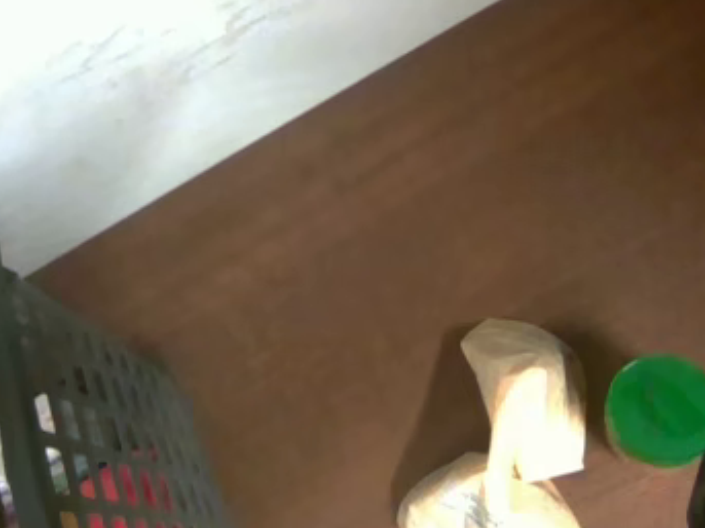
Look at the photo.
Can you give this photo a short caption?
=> Basket, tied bag and green lid
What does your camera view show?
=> A brown surface against a pale wall holds a grey slatted basket with some items inside, a twisted cream bag or wrapping, and something with a round green lid.
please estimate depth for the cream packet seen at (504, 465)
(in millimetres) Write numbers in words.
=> Four hundred forty-two millimetres.
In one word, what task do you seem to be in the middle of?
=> Tidying
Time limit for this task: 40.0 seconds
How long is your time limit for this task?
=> 40.0 seconds
